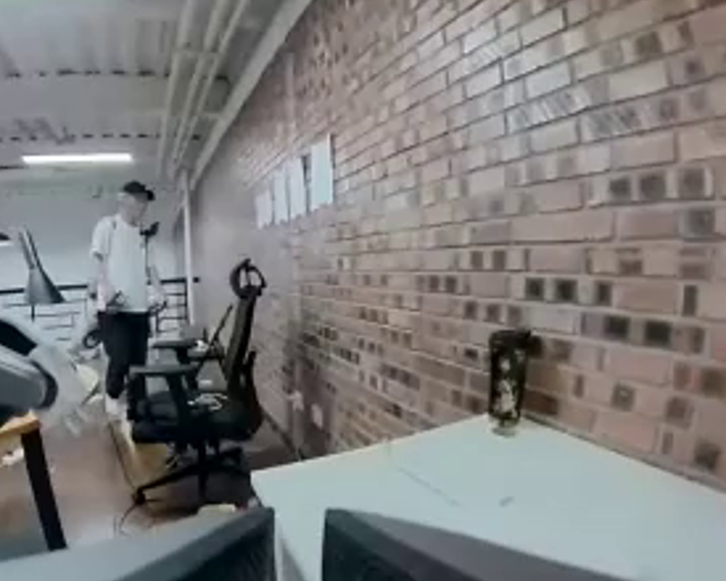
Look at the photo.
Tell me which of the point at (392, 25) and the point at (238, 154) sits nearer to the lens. The point at (392, 25).
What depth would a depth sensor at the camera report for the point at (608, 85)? 0.65 meters.
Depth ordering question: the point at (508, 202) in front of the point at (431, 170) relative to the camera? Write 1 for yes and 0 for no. 1
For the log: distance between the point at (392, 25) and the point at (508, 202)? 0.78 meters.
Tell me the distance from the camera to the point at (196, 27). 2.20 meters.
